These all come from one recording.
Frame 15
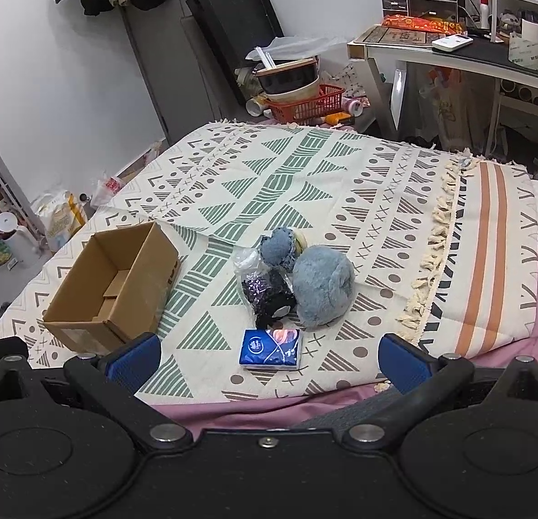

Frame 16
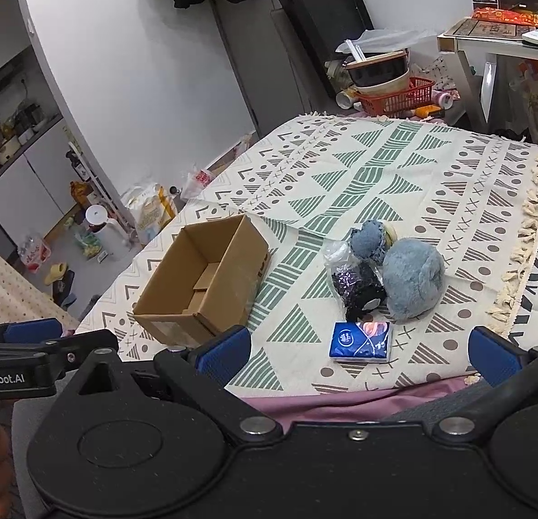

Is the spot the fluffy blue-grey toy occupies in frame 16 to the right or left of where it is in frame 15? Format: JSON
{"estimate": "right"}
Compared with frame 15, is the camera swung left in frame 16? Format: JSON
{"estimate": "yes"}
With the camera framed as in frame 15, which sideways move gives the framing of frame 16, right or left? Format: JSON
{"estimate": "left"}
